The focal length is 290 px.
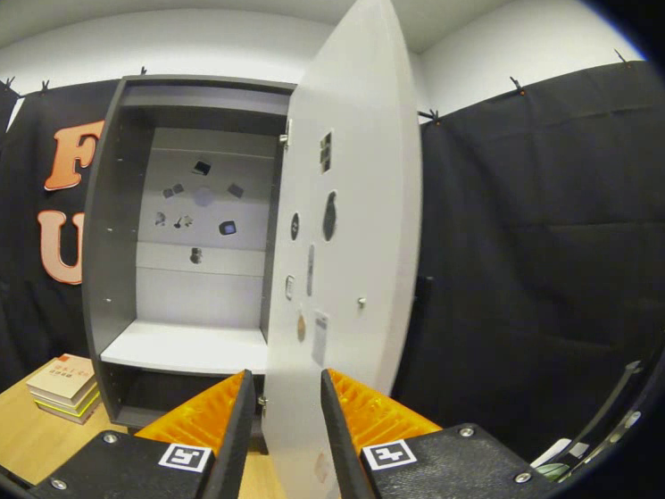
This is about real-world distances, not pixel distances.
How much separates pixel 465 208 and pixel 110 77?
5.278ft

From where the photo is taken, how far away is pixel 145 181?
0.647 metres

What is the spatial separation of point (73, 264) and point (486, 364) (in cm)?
155.2

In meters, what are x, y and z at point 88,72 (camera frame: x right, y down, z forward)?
(-1.004, -0.910, 0.687)

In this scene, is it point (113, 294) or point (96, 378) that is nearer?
point (96, 378)

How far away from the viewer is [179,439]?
72 mm

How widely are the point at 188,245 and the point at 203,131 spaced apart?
0.374 metres

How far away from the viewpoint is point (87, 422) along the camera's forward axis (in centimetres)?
40.0

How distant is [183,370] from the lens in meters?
0.431

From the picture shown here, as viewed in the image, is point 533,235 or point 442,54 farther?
point 442,54

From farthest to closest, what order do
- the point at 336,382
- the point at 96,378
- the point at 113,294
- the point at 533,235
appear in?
1. the point at 533,235
2. the point at 113,294
3. the point at 96,378
4. the point at 336,382

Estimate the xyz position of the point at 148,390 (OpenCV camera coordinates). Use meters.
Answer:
(-0.433, 0.402, 0.531)

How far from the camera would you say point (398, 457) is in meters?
0.064

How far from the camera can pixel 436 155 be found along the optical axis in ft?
3.951

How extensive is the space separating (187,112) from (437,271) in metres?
1.102

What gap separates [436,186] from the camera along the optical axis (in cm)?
121.2

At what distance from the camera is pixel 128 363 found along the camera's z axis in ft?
1.317

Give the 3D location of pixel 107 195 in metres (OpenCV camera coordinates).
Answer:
(-0.406, -0.118, 0.412)

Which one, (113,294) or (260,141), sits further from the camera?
(260,141)

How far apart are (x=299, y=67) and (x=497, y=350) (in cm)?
152.3

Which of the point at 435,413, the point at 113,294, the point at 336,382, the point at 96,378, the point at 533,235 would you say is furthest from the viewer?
the point at 435,413

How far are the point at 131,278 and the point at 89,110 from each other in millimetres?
827

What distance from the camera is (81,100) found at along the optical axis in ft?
2.230
